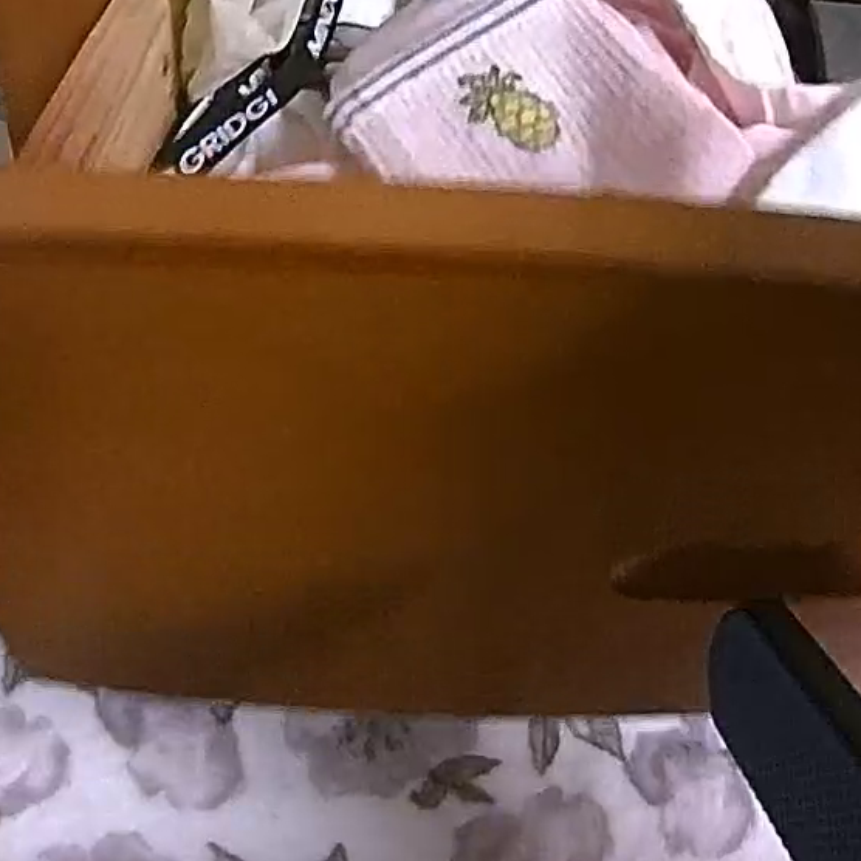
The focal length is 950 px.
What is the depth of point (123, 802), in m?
0.322
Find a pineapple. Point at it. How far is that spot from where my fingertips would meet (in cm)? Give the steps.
Where the fingertips would meet: at (299, 586), depth ≈ 13.1 cm
Pineapple: at (524, 113), depth ≈ 21.2 cm
Forward = object depth - fingertip depth = 21.2 - 13.1 = 8.1 cm
Right of the fingertips ≈ 5.2 cm
Down from the fingertips ≈ -8.7 cm
Straight-line distance = √(forward² + right² + down²) = √(8.1² + 5.2² + (-8.7)²) = 13.0 cm
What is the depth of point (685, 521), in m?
0.164
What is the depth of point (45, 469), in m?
0.171
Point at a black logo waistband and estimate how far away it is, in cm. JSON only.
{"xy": [257, 75], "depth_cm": 27.7}
